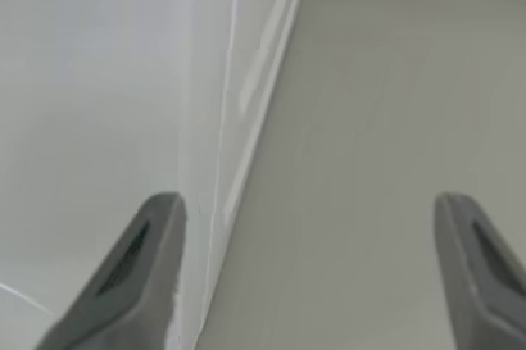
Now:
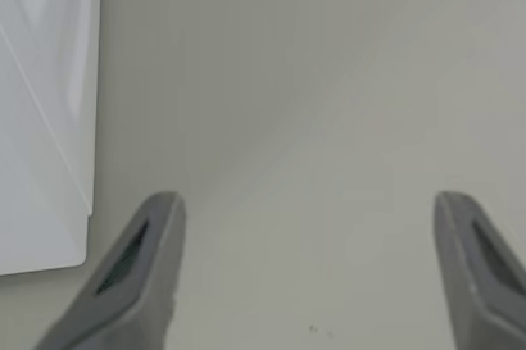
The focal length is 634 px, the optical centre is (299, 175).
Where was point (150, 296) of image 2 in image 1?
on the gripper
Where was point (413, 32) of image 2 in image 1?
out of view
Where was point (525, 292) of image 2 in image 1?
on the gripper
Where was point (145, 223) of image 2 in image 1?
on the gripper
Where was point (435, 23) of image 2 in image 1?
out of view
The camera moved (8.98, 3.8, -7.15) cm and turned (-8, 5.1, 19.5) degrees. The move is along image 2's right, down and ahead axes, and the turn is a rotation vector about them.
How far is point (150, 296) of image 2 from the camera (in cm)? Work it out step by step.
Match in image 1: it moves with the camera, so can't triangulate
Estimated depth ≈ 9.0 cm
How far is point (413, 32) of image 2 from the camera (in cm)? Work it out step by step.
Match in image 1: out of view, so can't triangulate
Estimated depth ≈ 64.4 cm
